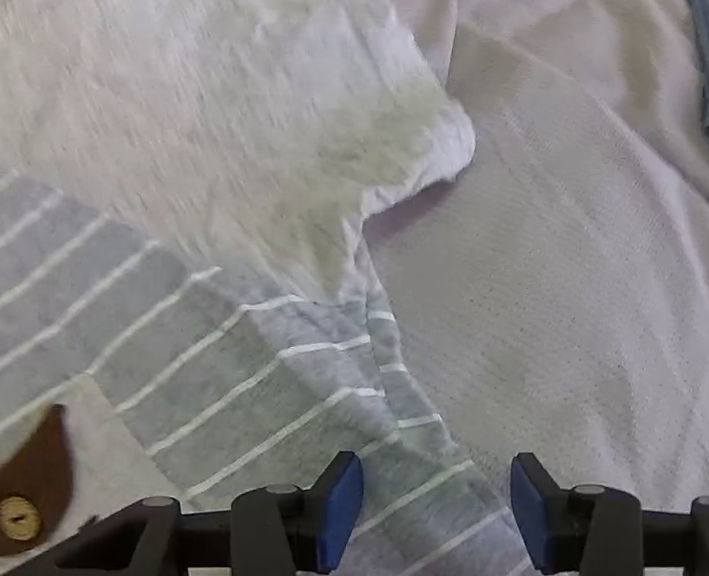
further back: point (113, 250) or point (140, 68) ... point (140, 68)
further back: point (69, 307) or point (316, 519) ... point (69, 307)
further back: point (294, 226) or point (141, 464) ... point (294, 226)
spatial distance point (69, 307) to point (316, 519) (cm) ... 13.2
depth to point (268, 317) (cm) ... 17.3
